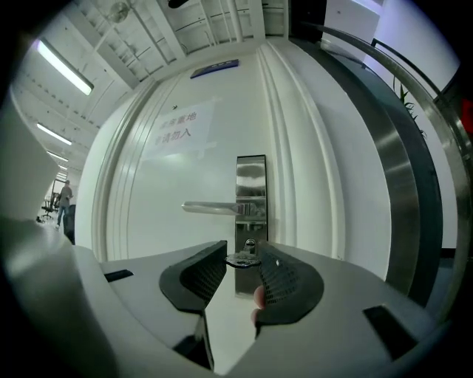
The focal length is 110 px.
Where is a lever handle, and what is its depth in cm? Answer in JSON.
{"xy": [205, 207], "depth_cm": 19.0}
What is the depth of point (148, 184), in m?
0.317
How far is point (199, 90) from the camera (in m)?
0.400
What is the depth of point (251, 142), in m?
0.271
